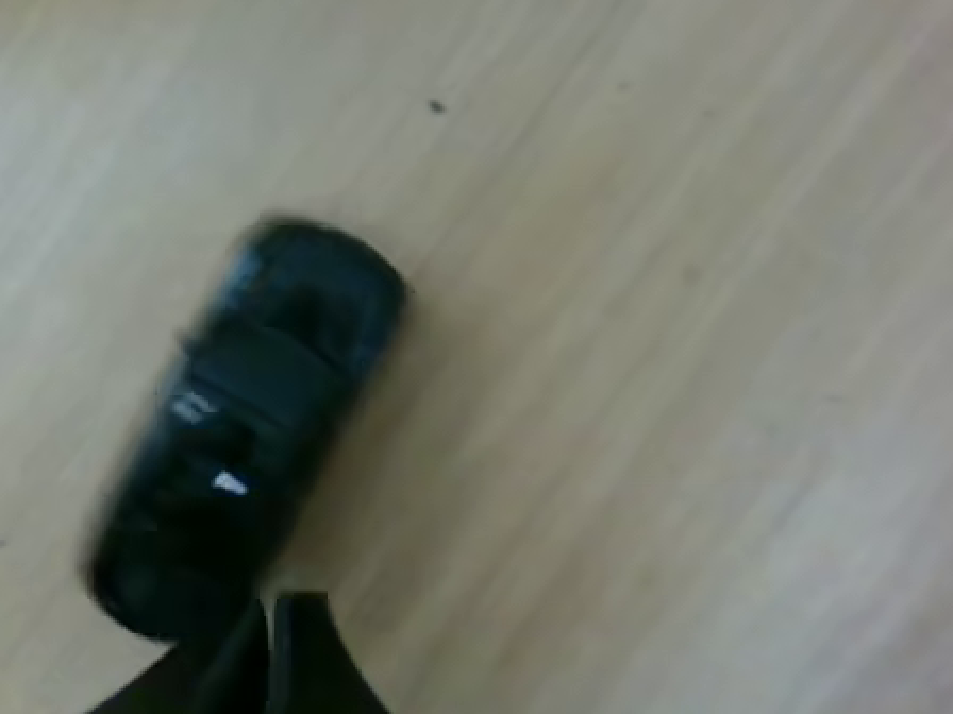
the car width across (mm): 27
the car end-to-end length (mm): 69
